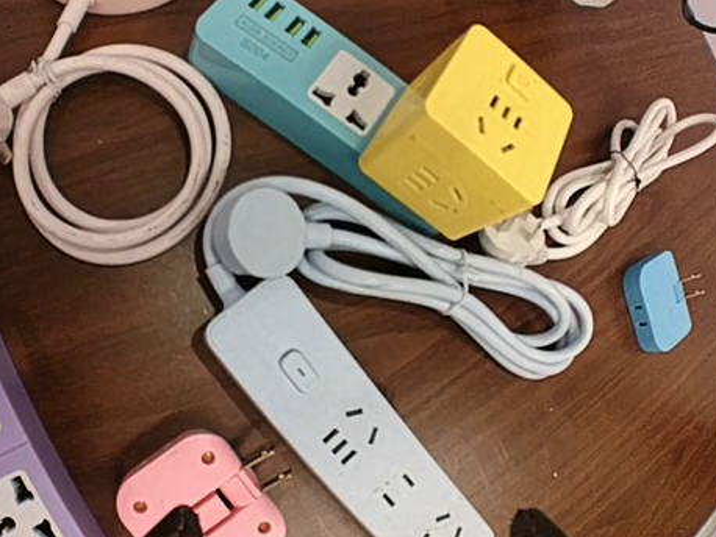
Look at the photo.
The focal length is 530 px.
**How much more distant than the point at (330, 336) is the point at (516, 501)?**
5.8 cm

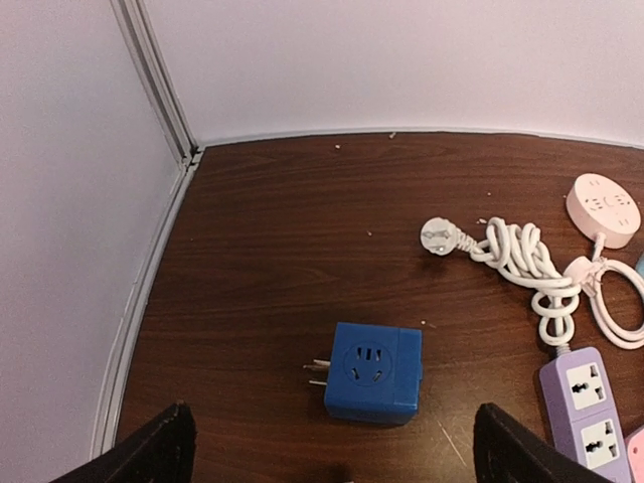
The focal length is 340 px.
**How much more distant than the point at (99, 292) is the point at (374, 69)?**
11.1 cm

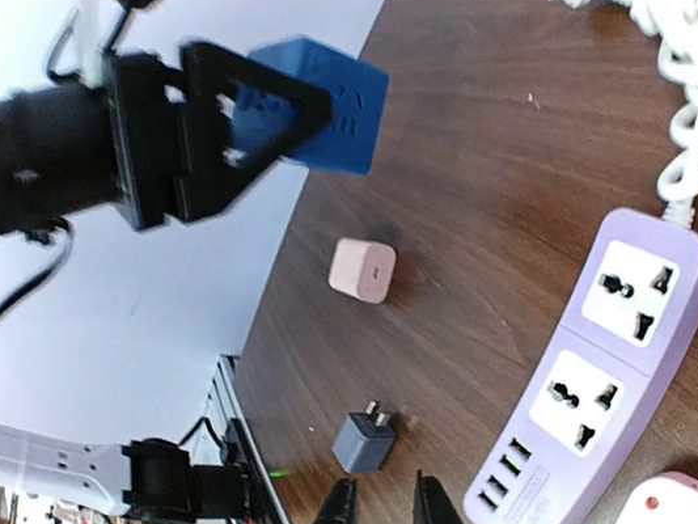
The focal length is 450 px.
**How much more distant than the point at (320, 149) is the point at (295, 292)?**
24.9 cm

